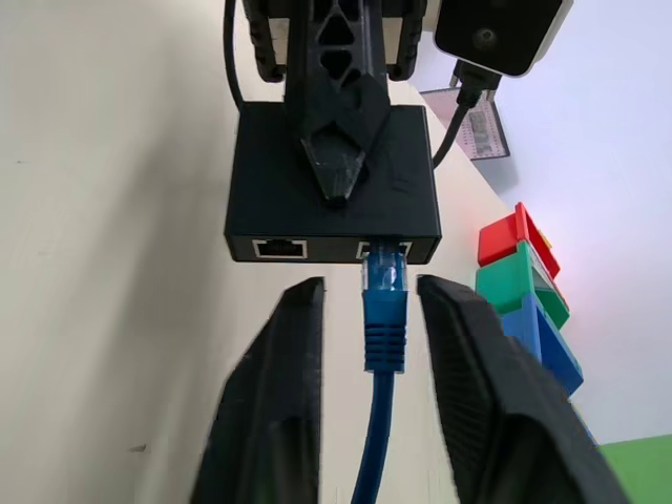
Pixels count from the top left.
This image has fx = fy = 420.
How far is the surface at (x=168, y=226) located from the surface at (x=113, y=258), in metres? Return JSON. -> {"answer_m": 0.037}
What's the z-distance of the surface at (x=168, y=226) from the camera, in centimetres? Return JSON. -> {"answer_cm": 21.6}
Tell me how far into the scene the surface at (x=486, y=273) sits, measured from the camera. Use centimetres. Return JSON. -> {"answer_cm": 55.9}
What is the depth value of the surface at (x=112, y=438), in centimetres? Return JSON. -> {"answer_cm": 15.4}
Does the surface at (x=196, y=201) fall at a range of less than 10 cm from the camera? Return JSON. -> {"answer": false}
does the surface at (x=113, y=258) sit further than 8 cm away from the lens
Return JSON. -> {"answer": true}
